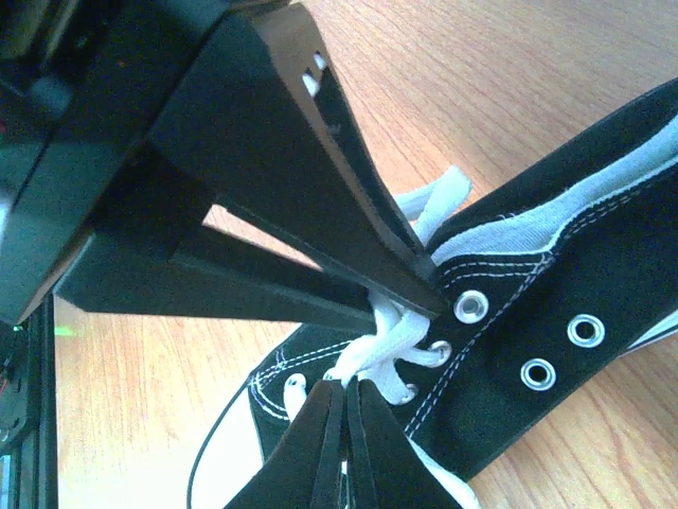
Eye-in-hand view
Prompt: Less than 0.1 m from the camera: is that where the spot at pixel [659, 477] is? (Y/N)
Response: N

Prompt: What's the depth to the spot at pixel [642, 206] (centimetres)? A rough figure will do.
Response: 11 cm

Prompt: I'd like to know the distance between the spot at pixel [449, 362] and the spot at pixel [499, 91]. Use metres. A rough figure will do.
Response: 0.13 m

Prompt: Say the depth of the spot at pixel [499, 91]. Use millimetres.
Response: 188 mm

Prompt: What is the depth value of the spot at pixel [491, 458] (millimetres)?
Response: 120 mm

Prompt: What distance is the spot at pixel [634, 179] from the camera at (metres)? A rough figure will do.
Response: 0.11 m

